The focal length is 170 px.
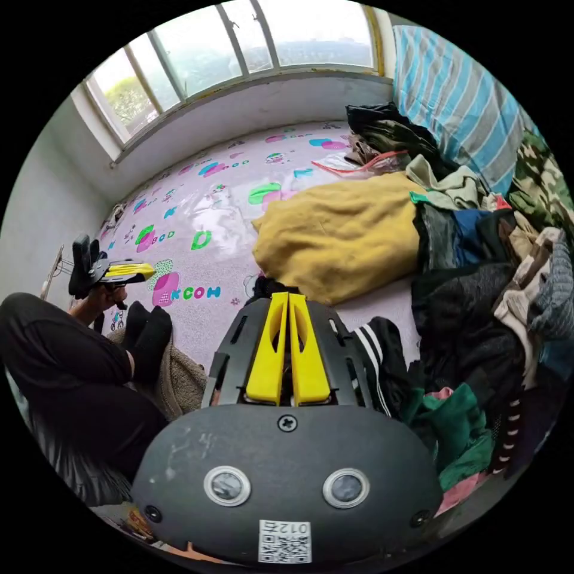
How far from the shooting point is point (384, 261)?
20.33 inches

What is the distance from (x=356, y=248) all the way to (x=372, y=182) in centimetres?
45.6

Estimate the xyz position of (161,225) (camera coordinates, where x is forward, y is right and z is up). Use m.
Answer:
(1.107, -1.062, 0.584)

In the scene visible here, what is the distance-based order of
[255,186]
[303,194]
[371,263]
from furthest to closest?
1. [255,186]
2. [303,194]
3. [371,263]

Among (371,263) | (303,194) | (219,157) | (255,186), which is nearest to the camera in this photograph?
(371,263)

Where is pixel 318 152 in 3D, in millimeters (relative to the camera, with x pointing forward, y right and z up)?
(1074, 256, 1168)

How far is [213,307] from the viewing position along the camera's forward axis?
703mm

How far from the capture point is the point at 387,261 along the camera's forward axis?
516 mm

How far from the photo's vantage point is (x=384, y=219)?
22.44 inches

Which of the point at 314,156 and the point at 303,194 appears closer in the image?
the point at 303,194

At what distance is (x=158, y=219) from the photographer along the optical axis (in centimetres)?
117.8

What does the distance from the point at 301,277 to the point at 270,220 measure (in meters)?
0.31

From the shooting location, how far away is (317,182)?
2.892 ft

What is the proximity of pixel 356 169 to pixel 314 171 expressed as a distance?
0.919 feet

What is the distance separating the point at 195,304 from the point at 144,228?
1252 mm

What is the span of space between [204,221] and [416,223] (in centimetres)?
115.2

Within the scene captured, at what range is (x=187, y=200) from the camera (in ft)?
3.82

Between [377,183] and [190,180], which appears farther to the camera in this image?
[190,180]

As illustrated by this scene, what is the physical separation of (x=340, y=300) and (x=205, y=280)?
0.63 metres

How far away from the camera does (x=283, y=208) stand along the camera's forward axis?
688mm

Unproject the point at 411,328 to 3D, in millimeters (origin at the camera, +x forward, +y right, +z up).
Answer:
(483, 430, -117)

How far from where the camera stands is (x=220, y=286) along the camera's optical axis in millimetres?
735
